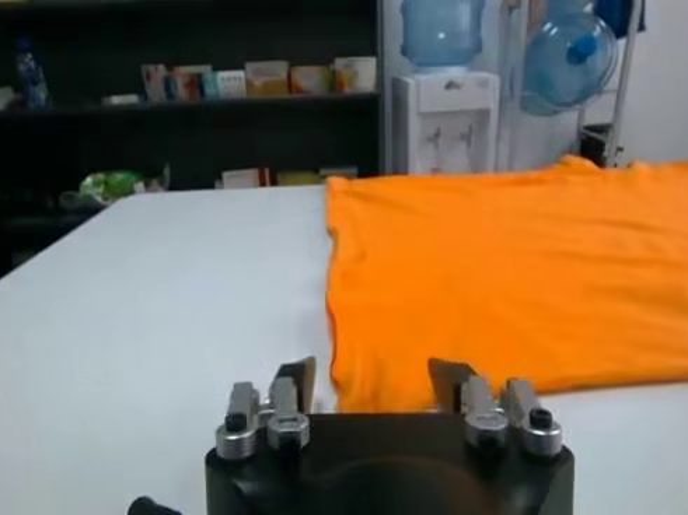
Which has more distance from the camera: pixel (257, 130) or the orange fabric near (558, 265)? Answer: Pixel (257, 130)
